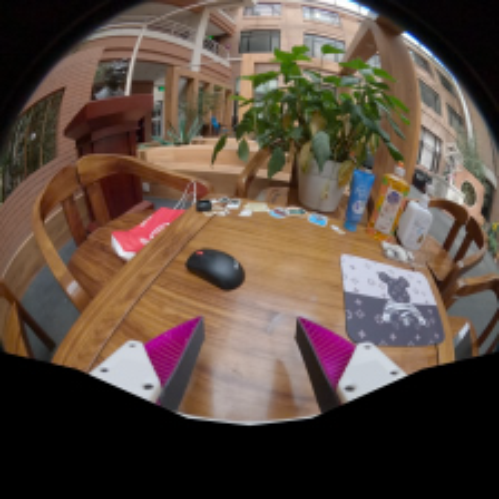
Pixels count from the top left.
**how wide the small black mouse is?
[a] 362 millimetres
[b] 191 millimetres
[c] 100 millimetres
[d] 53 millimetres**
[d] 53 millimetres

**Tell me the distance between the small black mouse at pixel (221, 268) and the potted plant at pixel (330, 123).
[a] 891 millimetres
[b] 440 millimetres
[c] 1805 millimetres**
[a] 891 millimetres

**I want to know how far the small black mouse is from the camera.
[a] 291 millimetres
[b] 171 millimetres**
[a] 291 millimetres

